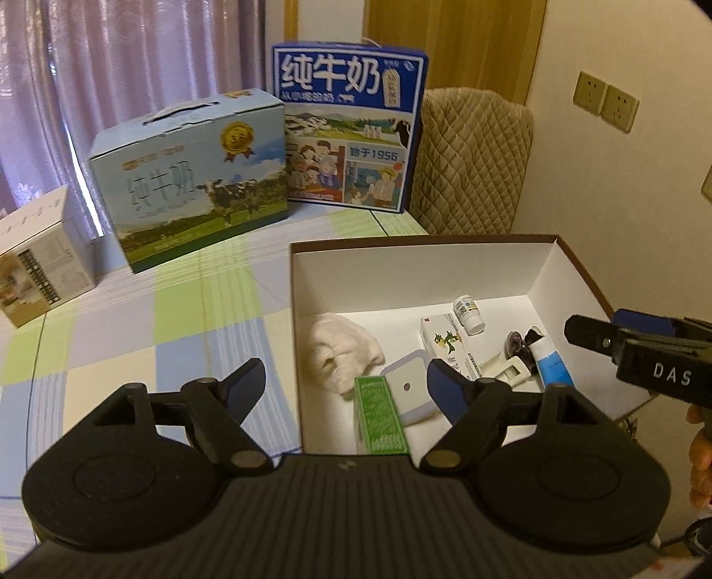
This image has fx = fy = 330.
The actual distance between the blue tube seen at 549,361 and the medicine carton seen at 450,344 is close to 5 in.
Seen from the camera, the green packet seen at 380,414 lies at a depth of 10 in.
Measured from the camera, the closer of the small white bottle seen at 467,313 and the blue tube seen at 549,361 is the blue tube.
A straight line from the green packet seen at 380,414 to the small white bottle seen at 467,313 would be 8 in long.
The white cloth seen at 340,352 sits 12 in from the camera.
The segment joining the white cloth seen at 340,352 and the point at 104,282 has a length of 16 in.
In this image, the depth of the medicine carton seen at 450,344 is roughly 14 in.
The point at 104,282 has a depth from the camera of 17 in.
